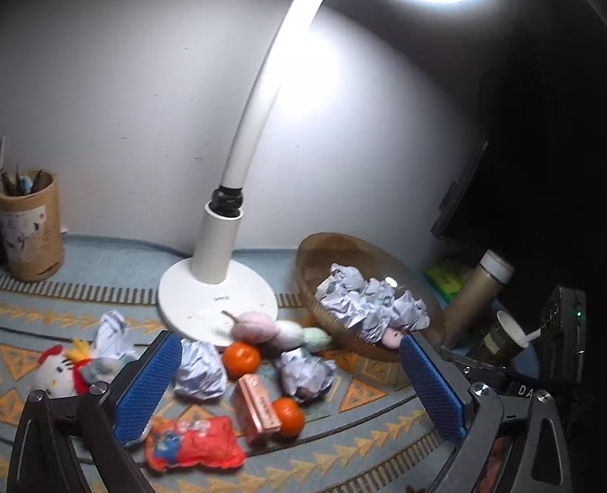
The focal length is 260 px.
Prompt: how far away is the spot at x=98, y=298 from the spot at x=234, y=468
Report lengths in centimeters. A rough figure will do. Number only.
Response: 25

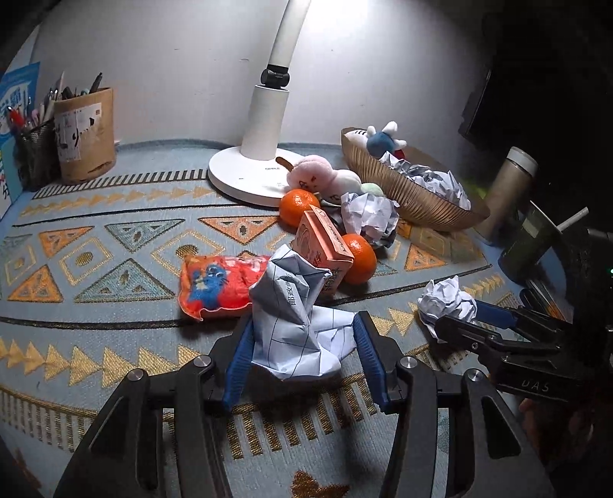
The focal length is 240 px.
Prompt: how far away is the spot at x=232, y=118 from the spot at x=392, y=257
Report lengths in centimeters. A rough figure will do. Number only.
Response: 31

